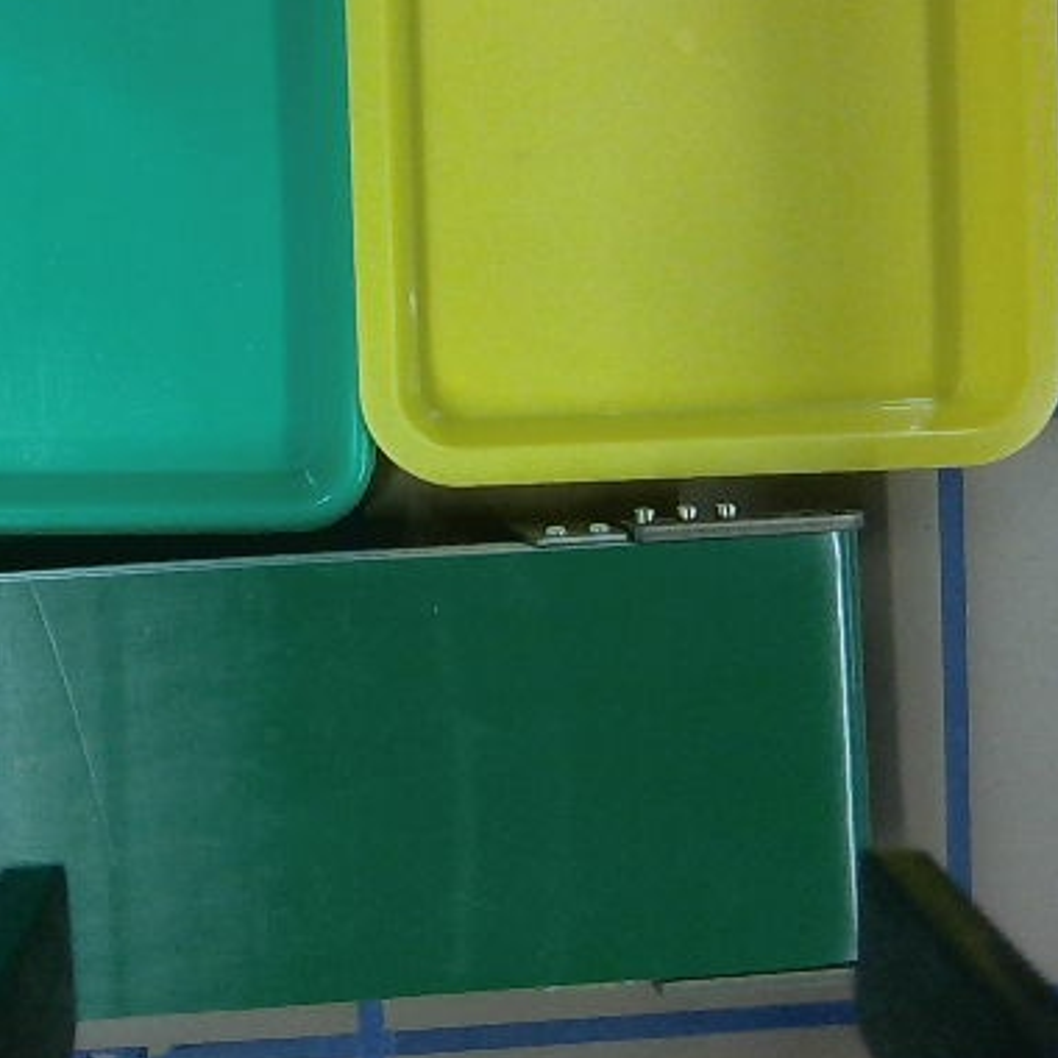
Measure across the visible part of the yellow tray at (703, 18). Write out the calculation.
True size ≈ 26.4 cm
Edge pixels: (354, 120), (1055, 98)
Size in pixels = √((1055 − 354)² + (120 − 98)²) = 701 px
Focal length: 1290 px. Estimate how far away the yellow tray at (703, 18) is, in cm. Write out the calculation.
Depth = focal length × true size / size in pixels = 1290 × 26.4 / 701 = 48.6 cm
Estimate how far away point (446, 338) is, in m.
0.501
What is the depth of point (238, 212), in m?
0.496
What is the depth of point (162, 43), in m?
0.493
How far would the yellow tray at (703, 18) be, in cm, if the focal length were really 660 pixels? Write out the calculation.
Depth = focal length × true size / size in pixels = 660 × 26.4 / 701 = 24.9 cm
